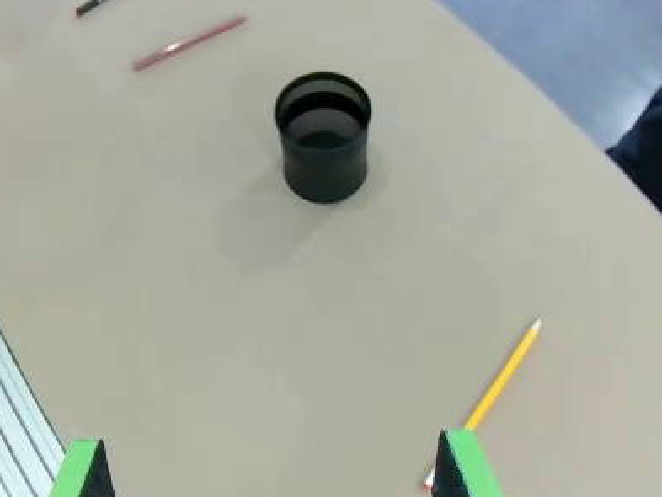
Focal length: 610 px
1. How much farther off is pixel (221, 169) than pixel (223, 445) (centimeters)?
10.0 cm
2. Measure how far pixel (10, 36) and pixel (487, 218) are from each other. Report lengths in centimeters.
62.1 cm
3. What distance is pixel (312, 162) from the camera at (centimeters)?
51.7 cm
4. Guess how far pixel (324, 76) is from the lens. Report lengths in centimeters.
52.8 cm
